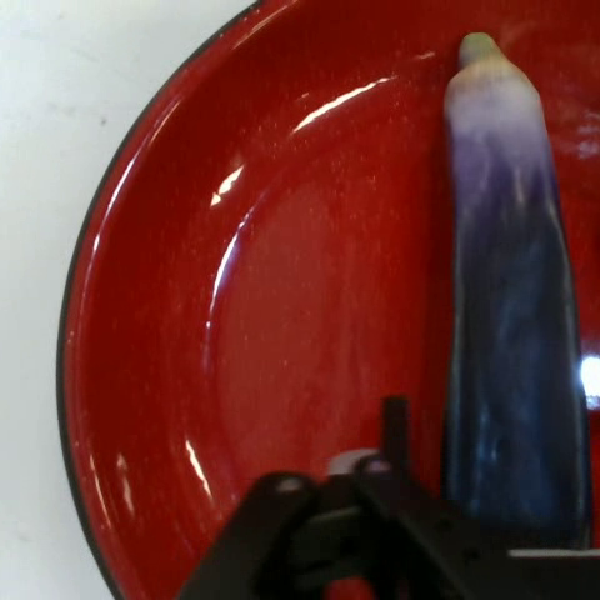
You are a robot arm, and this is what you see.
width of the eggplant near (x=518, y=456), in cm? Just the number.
3.1

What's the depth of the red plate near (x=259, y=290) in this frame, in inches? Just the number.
9.6

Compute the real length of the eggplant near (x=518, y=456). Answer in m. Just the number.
0.139

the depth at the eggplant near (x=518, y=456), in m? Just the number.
0.190

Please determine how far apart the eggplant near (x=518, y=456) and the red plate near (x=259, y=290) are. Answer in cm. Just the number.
10.1

